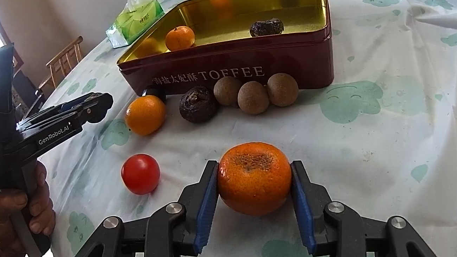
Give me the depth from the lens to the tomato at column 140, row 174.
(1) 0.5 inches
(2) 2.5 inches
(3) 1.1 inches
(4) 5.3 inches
(4)
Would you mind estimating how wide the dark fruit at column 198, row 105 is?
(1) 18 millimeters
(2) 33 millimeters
(2)
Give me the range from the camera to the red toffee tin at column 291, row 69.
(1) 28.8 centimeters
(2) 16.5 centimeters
(2)
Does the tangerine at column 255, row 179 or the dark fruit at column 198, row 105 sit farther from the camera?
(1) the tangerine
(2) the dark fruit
(2)
